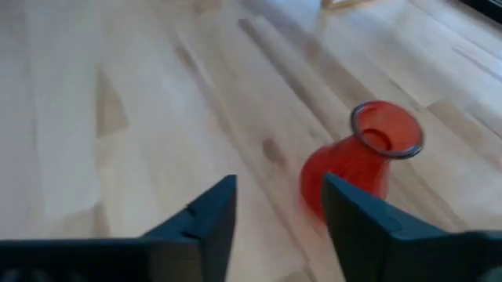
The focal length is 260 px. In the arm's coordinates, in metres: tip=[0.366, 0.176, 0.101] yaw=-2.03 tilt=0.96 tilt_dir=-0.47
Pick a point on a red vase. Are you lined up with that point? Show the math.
Red vase: pixel (386, 139)
Spot straight below the gripper: (266, 244)
Offset right in the image ≈ 0.073 m
Offset up in the image ≈ 0.045 m
Image right, in the arm's axes = (cos(yaw), sin(yaw)) = (cos(-2.03), sin(-2.03)) = (-0.443, -0.896)
Image up, in the arm's axes = (-sin(yaw), cos(yaw)) = (0.896, -0.443)
Move = offset right × image right + offset up × image up = 0.073 × (-0.443, -0.896) + 0.045 × (0.896, -0.443) = (0.008, -0.085) m
Target = tip + move = (0.366, 0.176) + (0.008, -0.085) = (0.374, 0.091) m
Distance to move = √(0.008² + (-0.085)²) = 0.085 m
Lined up (within 0.02 m)? 0.085 ≥ 0.02, so no
